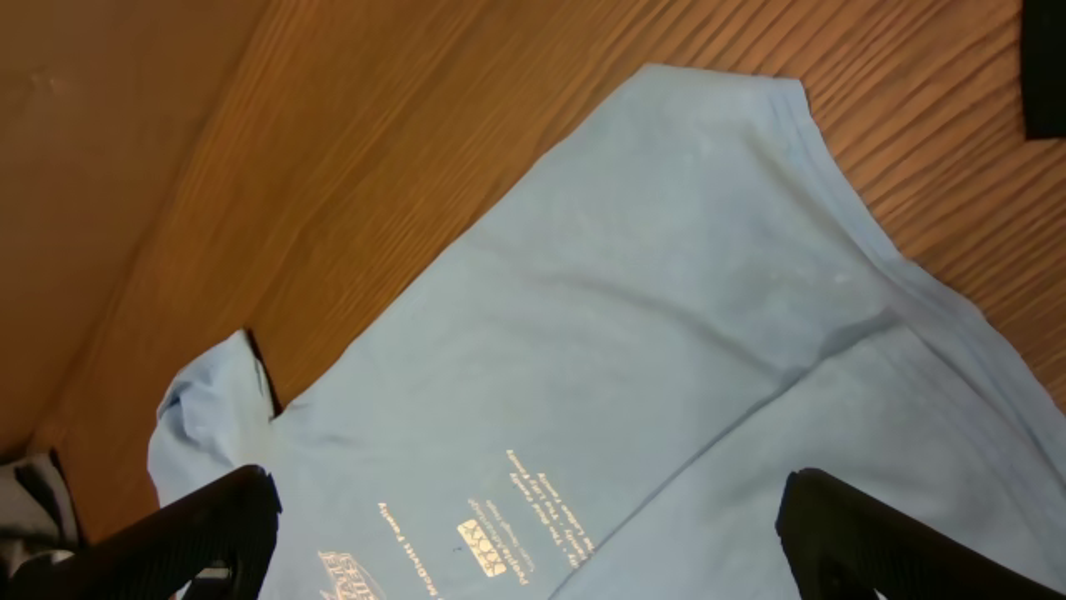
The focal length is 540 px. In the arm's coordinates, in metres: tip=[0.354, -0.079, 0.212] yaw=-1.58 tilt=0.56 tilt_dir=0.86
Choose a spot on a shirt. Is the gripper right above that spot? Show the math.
Shirt: at (668, 334)
Spot straight below the gripper: (703, 334)
Gap right in the image ≈ -0.018 m
Gap up in the image ≈ 0.000 m
Image right, in the arm's axes = (cos(yaw), sin(yaw)) = (cos(-1.58), sin(-1.58)) = (-0.009, -1.000)
Image up, in the arm's axes = (-sin(yaw), cos(yaw)) = (1.000, -0.009)
Move = gap right * image right + gap up * image up = -0.018 * (-0.009, -1.000) + 0.000 * (1.000, -0.009) = (0.000, 0.018) m
Goal = tip + move = (0.354, -0.079) + (0.000, 0.018) = (0.354, -0.061) m
Distance to move = sqrt(0.000^2 + 0.018^2) = 0.018 m
Lined up (within 0.02 m)? 0.018 < 0.02, so yes
